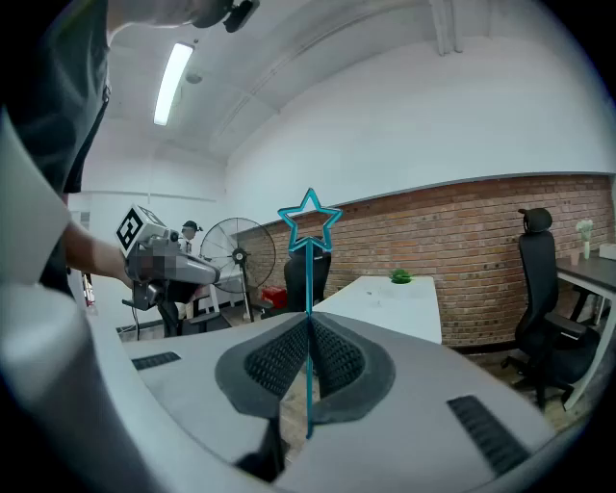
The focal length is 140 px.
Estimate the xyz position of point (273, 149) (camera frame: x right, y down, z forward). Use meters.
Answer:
(-0.490, -1.327, 1.813)

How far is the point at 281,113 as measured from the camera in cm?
170.9

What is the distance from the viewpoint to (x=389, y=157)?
982mm

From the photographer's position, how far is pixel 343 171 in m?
1.238

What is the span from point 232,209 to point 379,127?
2.694m

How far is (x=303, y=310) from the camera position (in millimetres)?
1140

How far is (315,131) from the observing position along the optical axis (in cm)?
138.5

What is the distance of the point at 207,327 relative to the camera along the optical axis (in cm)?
104.1

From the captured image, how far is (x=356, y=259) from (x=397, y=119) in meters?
1.306

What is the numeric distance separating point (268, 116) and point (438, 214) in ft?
8.632

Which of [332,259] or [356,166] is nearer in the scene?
[356,166]

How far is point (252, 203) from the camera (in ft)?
7.093

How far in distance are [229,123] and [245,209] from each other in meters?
1.544

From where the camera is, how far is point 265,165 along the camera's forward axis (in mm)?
1940

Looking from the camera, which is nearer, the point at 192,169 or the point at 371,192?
the point at 371,192

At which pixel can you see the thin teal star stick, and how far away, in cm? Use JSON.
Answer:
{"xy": [309, 252], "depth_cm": 11.1}

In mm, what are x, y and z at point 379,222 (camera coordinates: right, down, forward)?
(620, -186, 1194)

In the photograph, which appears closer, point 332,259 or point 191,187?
point 332,259
